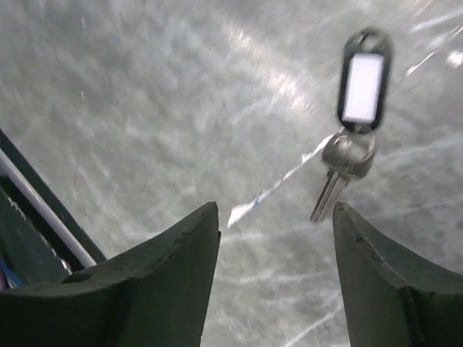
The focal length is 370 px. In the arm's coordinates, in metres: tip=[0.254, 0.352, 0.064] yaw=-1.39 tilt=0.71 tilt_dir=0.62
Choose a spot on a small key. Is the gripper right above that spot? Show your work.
Small key: pixel (349, 153)
Going straight down, the gripper lands at: (310, 179)
Offset right in the image ≈ 0.021 m
Offset up in the image ≈ 0.015 m
Image right, in the arm's axes = (cos(yaw), sin(yaw)) = (cos(-1.39), sin(-1.39)) = (0.180, -0.984)
Image up, in the arm's axes = (-sin(yaw), cos(yaw)) = (0.984, 0.180)
Move = offset right × image right + offset up × image up = 0.021 × (0.180, -0.984) + 0.015 × (0.984, 0.180) = (0.019, -0.018) m
New position = tip + move = (0.254, 0.352) + (0.019, -0.018) = (0.273, 0.334) m
Length of the move = √(0.019² + (-0.018)²) = 0.026 m
Lined up (within 0.02 m)? 0.026 ≥ 0.02, so no
